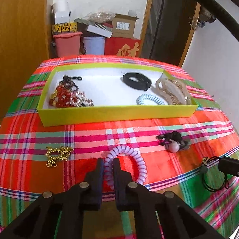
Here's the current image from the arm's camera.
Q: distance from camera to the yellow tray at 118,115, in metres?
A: 0.171 m
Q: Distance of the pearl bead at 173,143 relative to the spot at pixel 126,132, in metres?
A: 0.070 m
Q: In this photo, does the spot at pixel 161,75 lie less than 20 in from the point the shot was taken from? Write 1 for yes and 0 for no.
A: 1
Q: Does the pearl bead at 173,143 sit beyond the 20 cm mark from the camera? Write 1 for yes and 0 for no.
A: 0
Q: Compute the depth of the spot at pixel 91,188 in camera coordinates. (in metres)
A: 0.073 m
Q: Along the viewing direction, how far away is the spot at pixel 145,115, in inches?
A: 7.3 in
